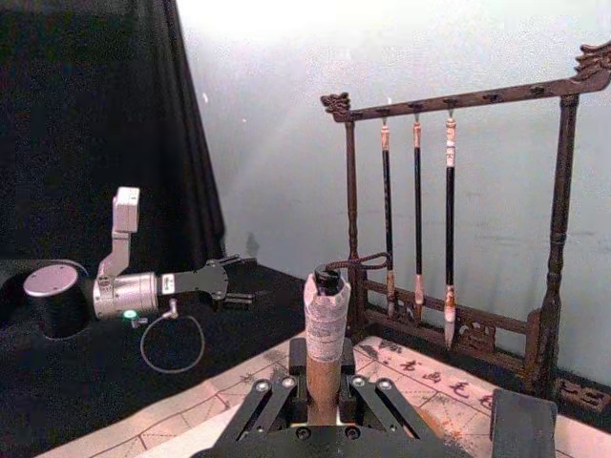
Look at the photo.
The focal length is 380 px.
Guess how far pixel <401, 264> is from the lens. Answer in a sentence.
I'd say 651 millimetres.
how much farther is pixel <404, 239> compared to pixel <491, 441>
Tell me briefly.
Looks like 260 millimetres.
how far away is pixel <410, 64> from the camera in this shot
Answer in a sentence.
Its depth is about 553 millimetres.
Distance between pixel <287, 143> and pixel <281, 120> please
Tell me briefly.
approx 52 millimetres
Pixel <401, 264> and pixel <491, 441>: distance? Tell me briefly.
317 millimetres
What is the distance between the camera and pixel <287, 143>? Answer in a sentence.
It's about 813 millimetres away.
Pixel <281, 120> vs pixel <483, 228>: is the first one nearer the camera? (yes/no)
no
